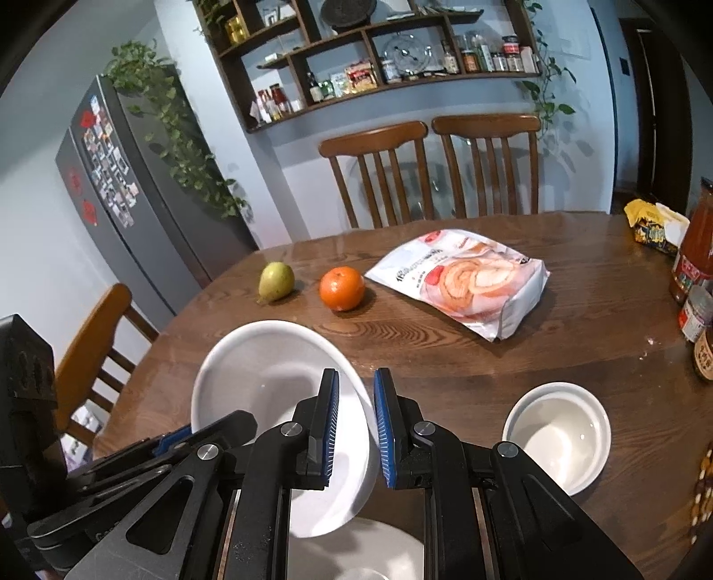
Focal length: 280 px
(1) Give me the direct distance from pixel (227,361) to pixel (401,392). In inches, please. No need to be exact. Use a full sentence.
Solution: The distance separating pixel (227,361) and pixel (401,392) is roughly 7 in.
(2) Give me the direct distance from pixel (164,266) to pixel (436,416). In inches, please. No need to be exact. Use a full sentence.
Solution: The distance separating pixel (164,266) and pixel (436,416) is roughly 53 in.
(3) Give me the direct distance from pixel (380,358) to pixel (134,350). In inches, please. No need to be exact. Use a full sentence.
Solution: The distance separating pixel (380,358) and pixel (134,350) is roughly 77 in.
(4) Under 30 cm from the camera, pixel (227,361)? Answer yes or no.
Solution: yes
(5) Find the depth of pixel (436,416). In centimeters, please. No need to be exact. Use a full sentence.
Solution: Looking through the camera, pixel (436,416) is about 23 cm away.
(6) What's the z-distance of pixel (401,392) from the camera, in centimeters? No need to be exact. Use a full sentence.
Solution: Pixel (401,392) lies at roughly 26 cm from the camera.
